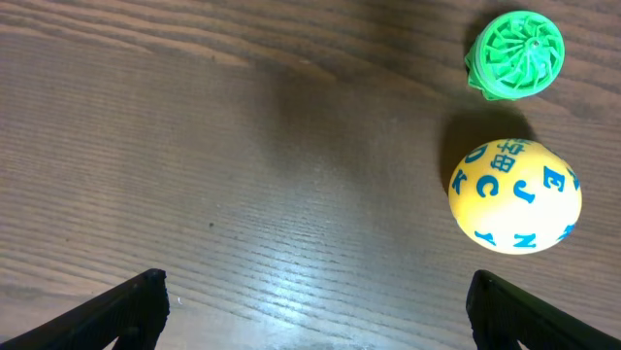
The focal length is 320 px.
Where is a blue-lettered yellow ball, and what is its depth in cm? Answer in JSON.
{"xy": [514, 190], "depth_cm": 15.7}
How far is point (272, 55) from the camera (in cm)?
22.4
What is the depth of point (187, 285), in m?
0.233
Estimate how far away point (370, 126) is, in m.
0.221
